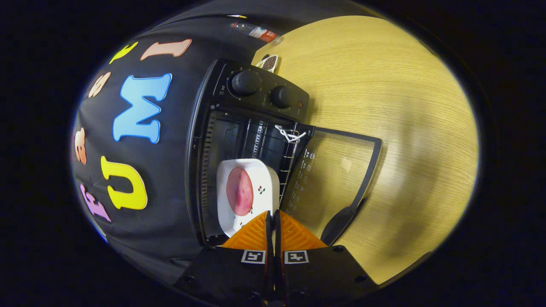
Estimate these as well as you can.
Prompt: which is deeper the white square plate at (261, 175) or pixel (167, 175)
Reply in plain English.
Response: Pixel (167, 175) is deeper.

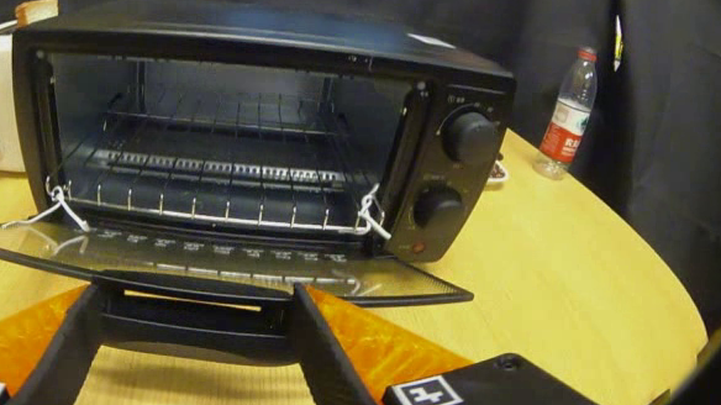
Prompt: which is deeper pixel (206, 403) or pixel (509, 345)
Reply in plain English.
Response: Pixel (509, 345) is deeper.

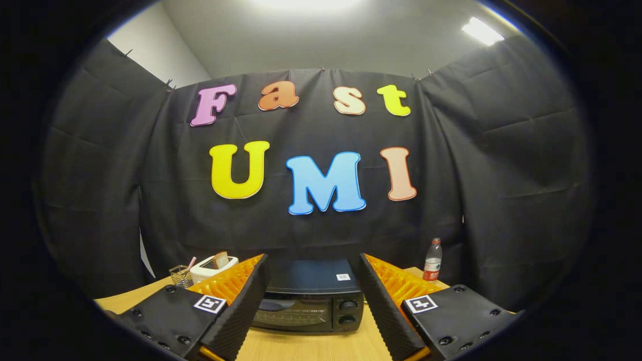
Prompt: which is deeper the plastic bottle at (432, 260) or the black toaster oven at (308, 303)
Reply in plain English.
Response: The plastic bottle is deeper.

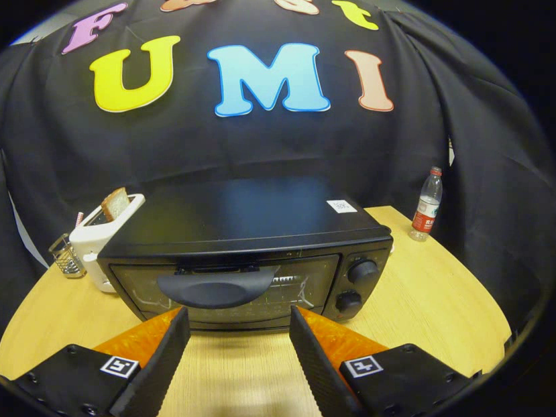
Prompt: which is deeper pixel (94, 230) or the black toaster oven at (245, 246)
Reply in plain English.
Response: Pixel (94, 230) is deeper.

